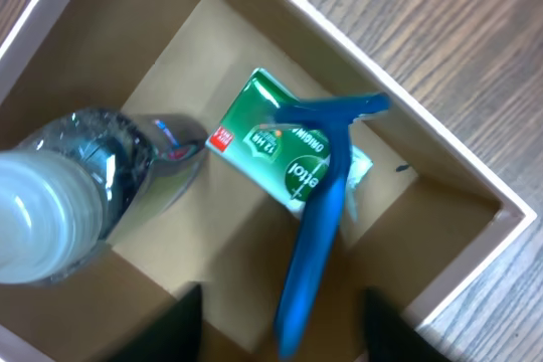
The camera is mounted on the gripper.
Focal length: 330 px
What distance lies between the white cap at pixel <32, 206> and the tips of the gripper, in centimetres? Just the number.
7.9

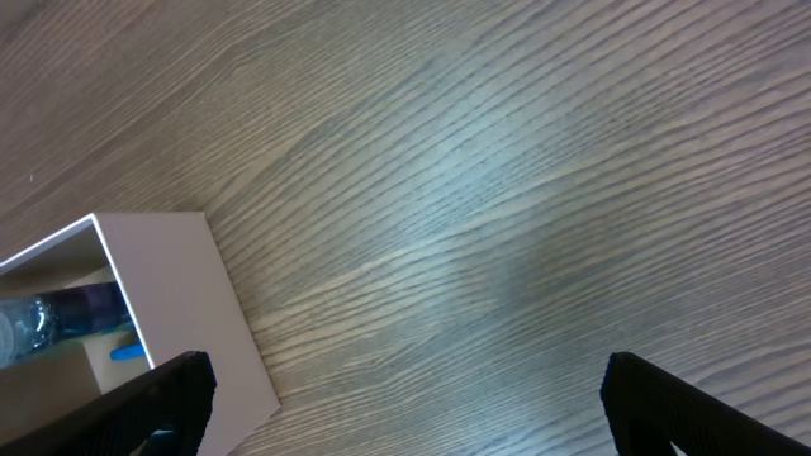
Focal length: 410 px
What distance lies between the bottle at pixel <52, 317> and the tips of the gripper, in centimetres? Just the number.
31.7

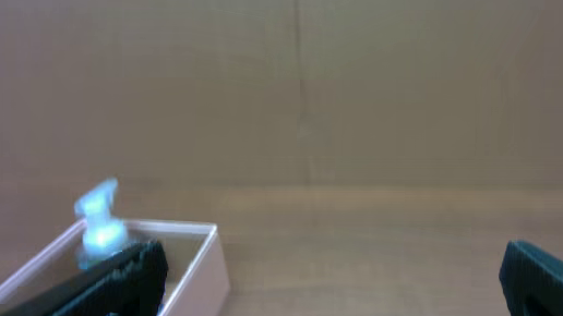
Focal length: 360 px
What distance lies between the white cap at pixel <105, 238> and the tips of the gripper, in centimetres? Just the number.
38.7

